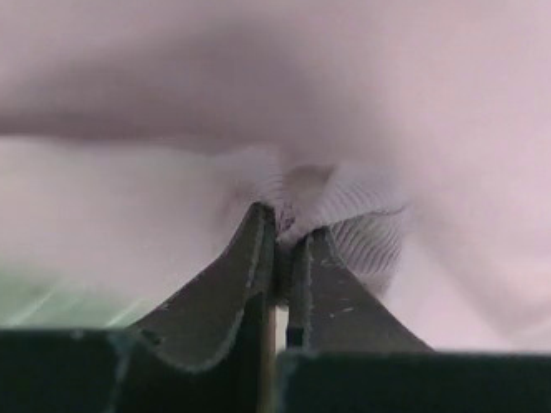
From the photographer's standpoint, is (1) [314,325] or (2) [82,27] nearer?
(1) [314,325]

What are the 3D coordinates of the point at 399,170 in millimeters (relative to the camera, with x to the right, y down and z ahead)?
(53, -16, 277)

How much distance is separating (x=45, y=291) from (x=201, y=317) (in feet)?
0.62

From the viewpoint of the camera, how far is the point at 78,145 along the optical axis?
0.745ft

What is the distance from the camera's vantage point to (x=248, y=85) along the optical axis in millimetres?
232

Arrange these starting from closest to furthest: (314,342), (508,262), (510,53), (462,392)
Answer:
(462,392) < (314,342) < (510,53) < (508,262)

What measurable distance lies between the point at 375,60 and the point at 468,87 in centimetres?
4.7

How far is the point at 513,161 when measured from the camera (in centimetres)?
29.5

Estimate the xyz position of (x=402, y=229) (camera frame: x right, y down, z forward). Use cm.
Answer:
(5.8, 1.0, 29.7)

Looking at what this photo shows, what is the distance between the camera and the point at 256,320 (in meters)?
0.09

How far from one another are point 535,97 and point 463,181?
0.161ft

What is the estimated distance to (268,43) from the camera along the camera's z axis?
0.739 feet

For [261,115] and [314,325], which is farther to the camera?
[261,115]

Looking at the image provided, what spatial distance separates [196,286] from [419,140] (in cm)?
19.1

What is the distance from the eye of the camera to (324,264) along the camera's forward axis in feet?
0.35

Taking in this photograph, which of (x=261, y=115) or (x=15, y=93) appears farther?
(x=261, y=115)

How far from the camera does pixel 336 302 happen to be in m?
0.09

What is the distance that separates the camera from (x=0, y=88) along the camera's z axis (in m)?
0.21

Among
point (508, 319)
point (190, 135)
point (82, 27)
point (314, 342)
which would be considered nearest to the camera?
point (314, 342)

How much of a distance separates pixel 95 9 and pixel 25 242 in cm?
9.2

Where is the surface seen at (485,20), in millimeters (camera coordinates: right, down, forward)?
(83, -73, 246)

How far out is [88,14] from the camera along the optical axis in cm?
20.2

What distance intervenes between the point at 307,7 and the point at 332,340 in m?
0.17
